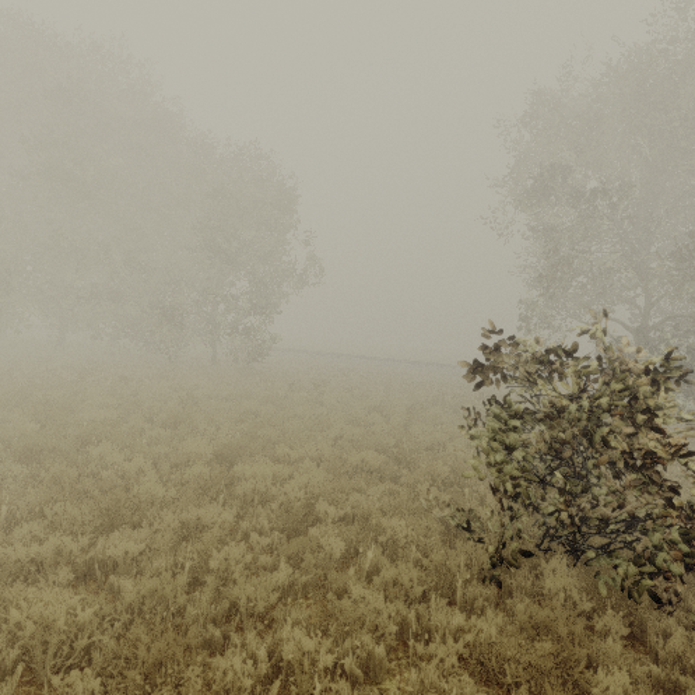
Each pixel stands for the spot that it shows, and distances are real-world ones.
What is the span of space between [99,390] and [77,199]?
9869mm

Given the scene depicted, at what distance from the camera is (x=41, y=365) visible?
18575 millimetres

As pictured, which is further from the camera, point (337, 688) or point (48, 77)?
point (48, 77)

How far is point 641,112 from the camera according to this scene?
1835 cm

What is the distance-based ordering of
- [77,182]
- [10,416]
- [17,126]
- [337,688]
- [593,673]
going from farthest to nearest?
[17,126] → [77,182] → [10,416] → [593,673] → [337,688]

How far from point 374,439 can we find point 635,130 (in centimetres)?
1700

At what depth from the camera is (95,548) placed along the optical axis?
19.4 feet

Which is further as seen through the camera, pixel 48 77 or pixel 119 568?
pixel 48 77

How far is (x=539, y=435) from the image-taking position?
5607 millimetres

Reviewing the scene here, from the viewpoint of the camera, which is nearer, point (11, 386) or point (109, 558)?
point (109, 558)

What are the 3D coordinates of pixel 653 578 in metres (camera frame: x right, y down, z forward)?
(3.86, 2.88, 5.76)

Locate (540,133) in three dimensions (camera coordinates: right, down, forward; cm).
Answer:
(900, -999, 1987)

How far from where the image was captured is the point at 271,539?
6893 millimetres

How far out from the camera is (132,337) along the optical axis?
2380 centimetres

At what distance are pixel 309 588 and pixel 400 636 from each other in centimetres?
126

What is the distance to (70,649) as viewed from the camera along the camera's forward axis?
4.56m

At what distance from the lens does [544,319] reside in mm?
20022

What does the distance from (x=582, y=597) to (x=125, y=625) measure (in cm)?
523

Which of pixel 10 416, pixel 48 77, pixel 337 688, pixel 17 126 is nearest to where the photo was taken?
pixel 337 688

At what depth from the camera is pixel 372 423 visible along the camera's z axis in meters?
15.3

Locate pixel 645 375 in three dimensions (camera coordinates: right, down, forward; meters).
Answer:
(3.61, 0.33, 5.34)

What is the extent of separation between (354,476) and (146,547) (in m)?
4.59

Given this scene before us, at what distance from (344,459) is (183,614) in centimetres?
550
